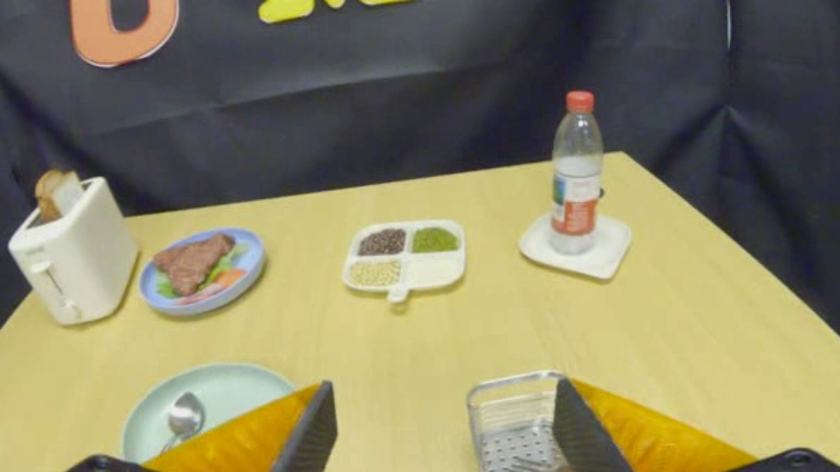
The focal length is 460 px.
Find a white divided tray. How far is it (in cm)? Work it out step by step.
Location: (404, 256)
Opposite edges: (344, 267), (465, 257)
Apparent size = sqrt((465 - 344)**2 + (267 - 257)**2) = 121 px
Real size ~ 15.9 cm
Distance = focal length * real size / apparent size = 460 * 15.9 / 121 = 60.4 cm
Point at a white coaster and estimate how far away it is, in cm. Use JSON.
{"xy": [578, 248], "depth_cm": 56.2}
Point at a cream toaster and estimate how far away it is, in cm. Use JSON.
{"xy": [74, 253], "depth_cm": 42.3}
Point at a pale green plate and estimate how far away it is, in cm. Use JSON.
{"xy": [229, 389], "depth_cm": 37.6}
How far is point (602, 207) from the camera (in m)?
0.693
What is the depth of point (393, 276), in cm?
54.9
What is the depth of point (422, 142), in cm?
98.1
